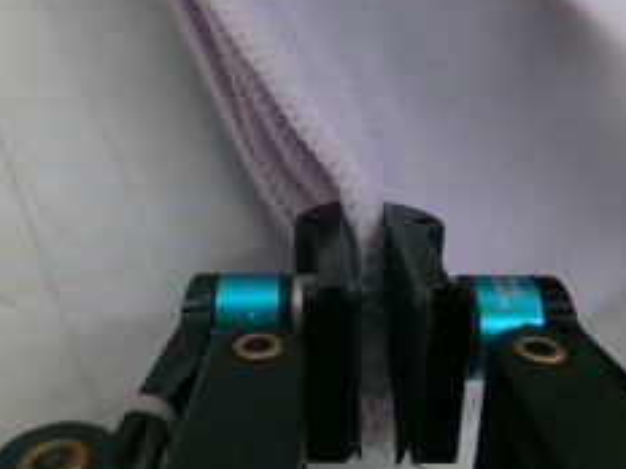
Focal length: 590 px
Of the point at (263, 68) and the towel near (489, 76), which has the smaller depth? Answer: point at (263, 68)
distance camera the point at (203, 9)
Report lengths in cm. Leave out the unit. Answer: 10.5
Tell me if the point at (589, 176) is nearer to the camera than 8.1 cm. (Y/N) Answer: N
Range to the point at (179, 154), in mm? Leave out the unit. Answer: 130
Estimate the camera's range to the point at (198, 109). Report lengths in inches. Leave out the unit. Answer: 5.5
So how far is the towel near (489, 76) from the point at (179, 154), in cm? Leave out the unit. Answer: 12.2
